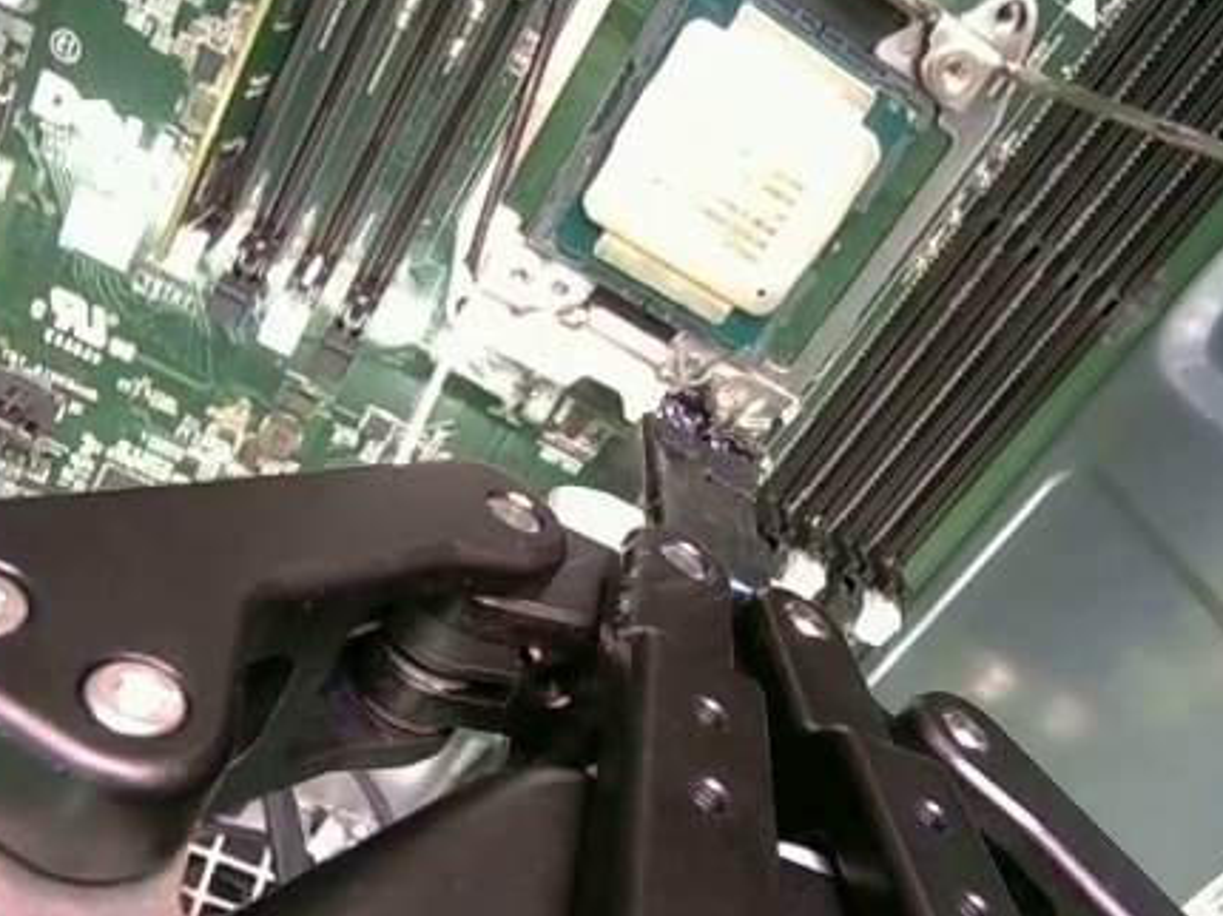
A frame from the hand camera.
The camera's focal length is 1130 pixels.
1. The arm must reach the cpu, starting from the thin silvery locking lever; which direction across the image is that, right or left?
Left
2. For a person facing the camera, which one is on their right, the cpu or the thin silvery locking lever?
The cpu
